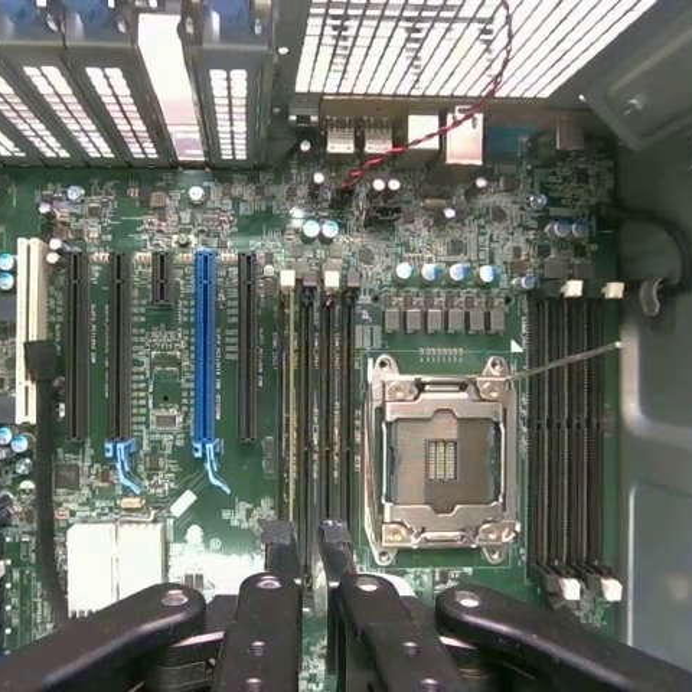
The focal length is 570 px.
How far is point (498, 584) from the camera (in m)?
0.281
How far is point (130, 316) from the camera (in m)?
0.274
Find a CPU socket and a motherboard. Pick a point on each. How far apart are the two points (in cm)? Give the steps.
CPU socket: at (440, 447), depth ≈ 27.7 cm
Motherboard: at (293, 345), depth ≈ 27.6 cm
Gap in the image plane ≈ 8.8 cm
Depth gap = 27.7 − 27.6 = 0.1 cm
Total distance = √(gap in the image plane² + depth gap²) = √(8.8² + 0.1²) = 8.8 cm
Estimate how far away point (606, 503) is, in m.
0.282
